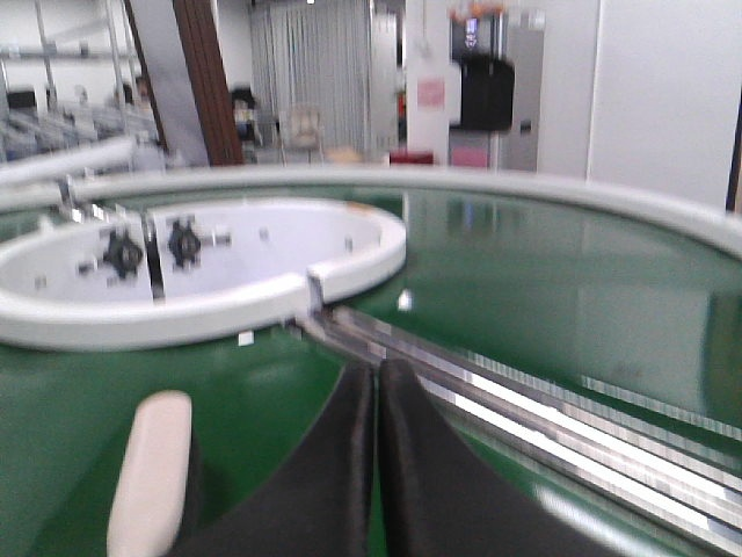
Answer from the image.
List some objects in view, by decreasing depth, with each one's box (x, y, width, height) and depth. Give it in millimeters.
1. black plastic knob: [168, 220, 33, 48], 1115 mm
2. black plastic knob: [103, 231, 41, 49], 1031 mm
3. metal rail: [298, 308, 444, 248], 440 mm

